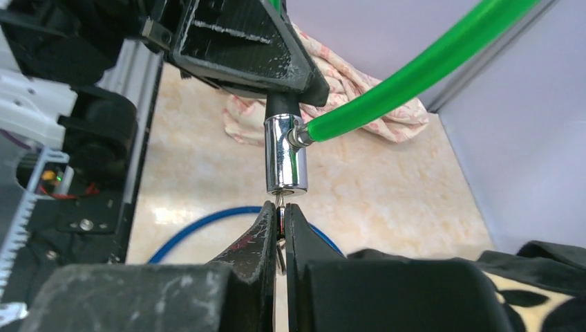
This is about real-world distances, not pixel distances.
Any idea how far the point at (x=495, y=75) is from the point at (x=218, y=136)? Roughly 65.8 centimeters
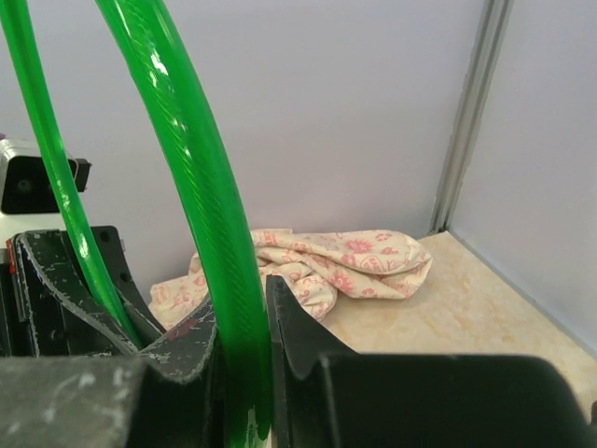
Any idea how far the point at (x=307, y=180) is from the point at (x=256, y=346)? Roughly 64.2 centimeters
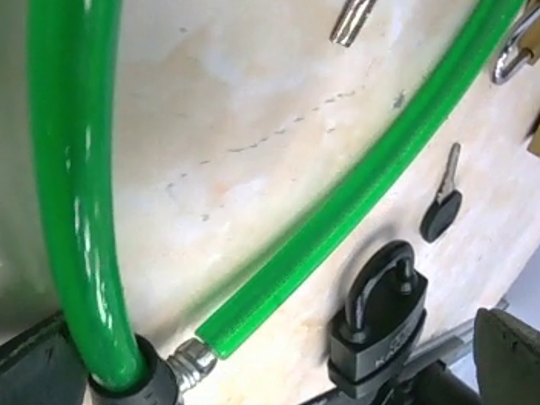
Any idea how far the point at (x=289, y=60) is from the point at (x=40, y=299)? Roughly 7.7 centimeters
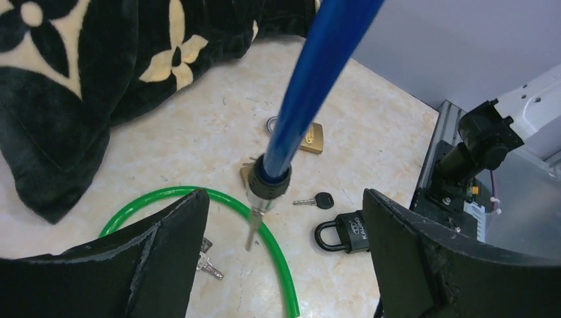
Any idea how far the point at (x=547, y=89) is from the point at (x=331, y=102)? Roughly 34.2 centimeters
